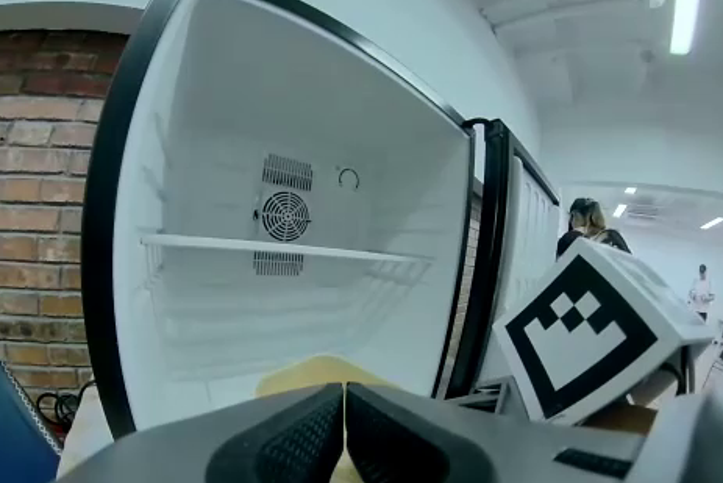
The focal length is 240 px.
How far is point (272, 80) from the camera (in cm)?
22.1
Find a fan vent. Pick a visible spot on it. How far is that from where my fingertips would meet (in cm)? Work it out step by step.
Where the fingertips would meet: pixel (356, 372), depth ≈ 11.0 cm
Fan vent: pixel (284, 218), depth ≈ 37.9 cm
Ahead = object depth − fingertip depth = 37.9 − 11.0 = 26.9 cm
Right of the fingertips ≈ -9.9 cm
Down from the fingertips ≈ -12.9 cm
Total distance = √(ahead² + right² + down²) = √(26.9² + (-9.9)² + (-12.9)²) = 31.4 cm
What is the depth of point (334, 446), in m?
0.094
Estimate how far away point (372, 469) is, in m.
0.080
